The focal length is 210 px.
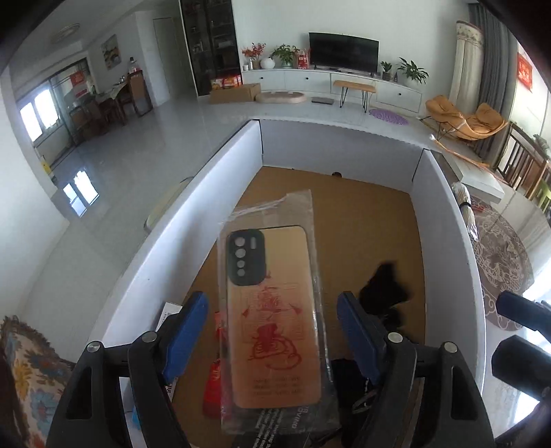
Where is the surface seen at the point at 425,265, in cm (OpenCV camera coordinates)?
(22.1, 4.2, 24.2)

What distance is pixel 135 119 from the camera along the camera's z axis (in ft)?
9.372

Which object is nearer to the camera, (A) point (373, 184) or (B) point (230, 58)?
(A) point (373, 184)

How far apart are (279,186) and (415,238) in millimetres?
249

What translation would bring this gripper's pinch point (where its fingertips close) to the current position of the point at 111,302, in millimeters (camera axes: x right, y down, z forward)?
(-152, 28, 22)

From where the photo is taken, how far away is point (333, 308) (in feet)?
0.752

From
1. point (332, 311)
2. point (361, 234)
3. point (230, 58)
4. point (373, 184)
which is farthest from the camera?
point (230, 58)

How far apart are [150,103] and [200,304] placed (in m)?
4.366

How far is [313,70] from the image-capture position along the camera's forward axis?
2.002 meters

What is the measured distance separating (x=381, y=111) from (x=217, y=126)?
6.342 ft

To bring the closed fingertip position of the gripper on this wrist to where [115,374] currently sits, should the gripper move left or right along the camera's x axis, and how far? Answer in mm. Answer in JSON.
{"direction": "left", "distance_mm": 68}

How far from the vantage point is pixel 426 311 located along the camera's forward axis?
20.9cm

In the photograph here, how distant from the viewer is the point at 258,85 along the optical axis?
7.488 feet

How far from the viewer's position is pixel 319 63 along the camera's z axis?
201.0 cm

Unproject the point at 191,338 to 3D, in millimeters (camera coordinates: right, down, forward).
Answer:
(-41, 52, 94)

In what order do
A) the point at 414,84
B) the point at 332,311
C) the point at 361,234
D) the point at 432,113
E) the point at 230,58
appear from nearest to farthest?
the point at 332,311 → the point at 361,234 → the point at 432,113 → the point at 414,84 → the point at 230,58

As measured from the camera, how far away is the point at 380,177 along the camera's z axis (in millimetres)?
345

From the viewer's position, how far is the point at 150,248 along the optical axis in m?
0.195

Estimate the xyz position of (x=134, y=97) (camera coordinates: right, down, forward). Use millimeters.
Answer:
(-2408, -2446, 2534)

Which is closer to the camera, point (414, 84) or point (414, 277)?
point (414, 277)

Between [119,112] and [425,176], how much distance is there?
4.351 m

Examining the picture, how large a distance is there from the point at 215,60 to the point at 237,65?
0.367 meters

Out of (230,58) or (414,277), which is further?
(230,58)

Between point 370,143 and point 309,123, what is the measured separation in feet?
0.370

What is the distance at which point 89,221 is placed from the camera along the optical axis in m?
1.321

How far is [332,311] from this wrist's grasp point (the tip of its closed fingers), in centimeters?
13.0

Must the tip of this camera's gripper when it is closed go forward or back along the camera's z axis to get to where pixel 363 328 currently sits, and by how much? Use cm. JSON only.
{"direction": "back", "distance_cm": 5.5}
